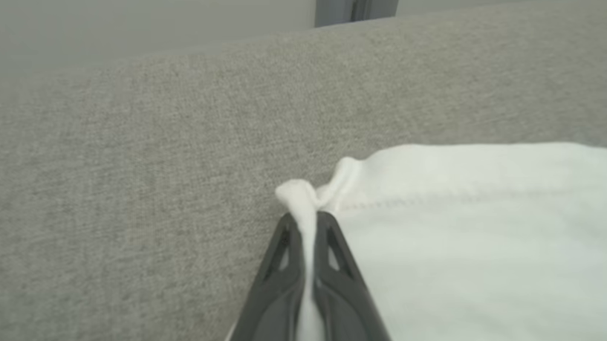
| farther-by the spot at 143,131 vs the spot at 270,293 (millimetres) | 45 |
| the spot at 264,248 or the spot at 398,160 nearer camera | spot at 264,248 |
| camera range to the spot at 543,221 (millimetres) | 107 |
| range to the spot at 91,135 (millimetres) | 119 |
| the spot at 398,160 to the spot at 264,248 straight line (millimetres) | 51 |
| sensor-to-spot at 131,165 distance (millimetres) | 111 |
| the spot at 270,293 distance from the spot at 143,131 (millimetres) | 74 |
